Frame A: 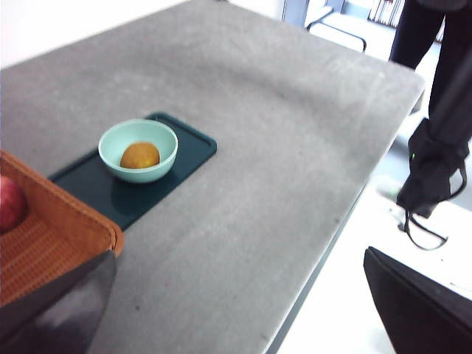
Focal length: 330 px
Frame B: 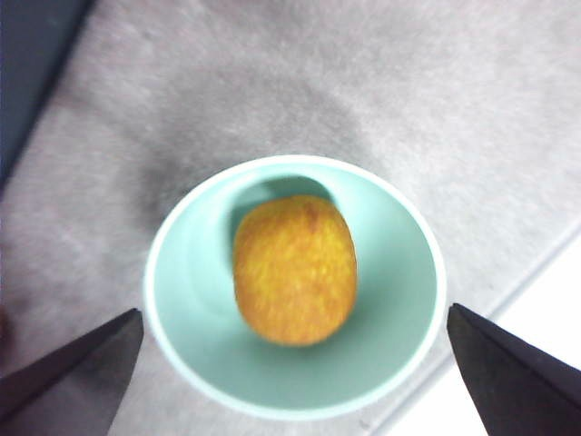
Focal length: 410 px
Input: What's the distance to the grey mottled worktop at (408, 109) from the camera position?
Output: Somewhere near 0.198 m.
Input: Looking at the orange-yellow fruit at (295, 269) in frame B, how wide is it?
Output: Just about 0.056 m.
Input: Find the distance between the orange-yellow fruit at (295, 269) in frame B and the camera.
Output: Estimated at 0.176 m.
